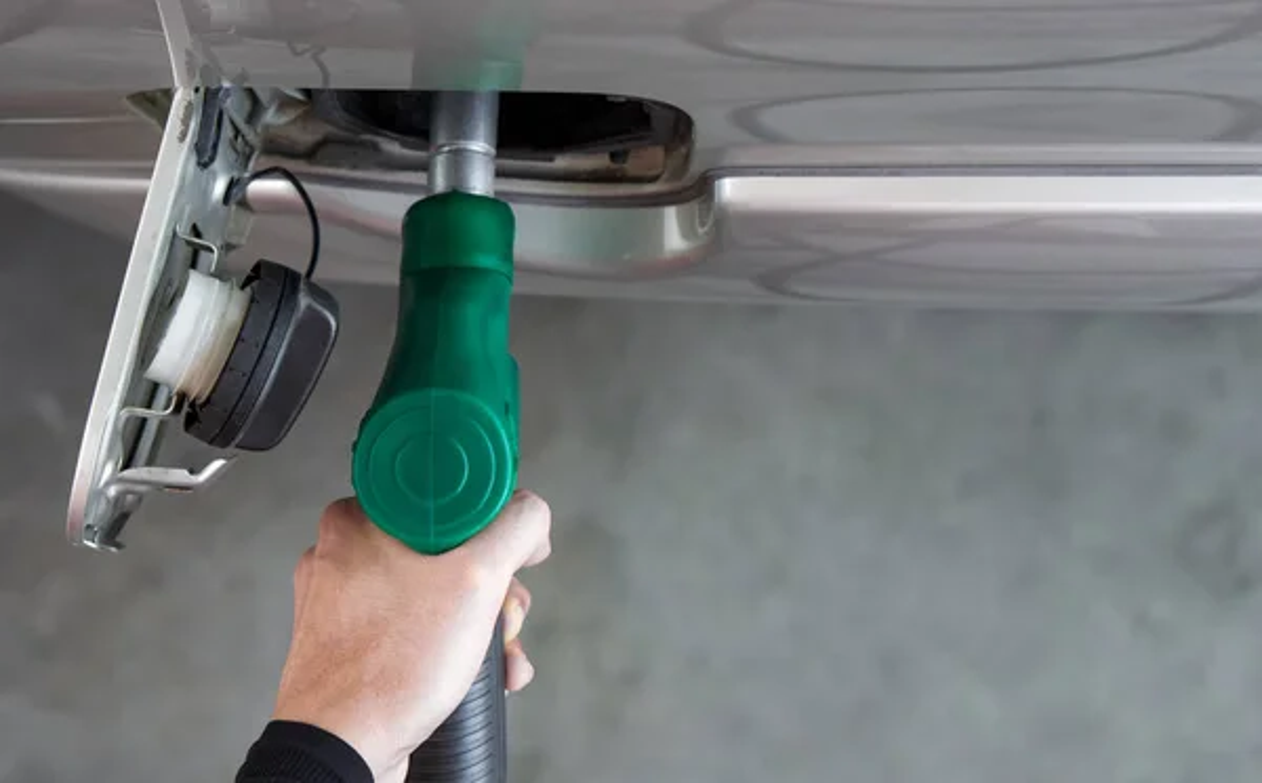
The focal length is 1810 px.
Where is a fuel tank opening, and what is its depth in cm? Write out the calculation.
Location: (522, 133)
Edges: (270, 129), (690, 142)
Size in pixels = √((690 − 270)² + (142 − 129)²) = 420 px
Physical size ≈ 16.0 cm
Depth = focal length × physical size / size in pixels = 1810 × 16.0 / 420 = 69.0 cm
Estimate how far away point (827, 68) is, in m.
0.564
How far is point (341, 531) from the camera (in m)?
0.583
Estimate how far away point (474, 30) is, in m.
0.548
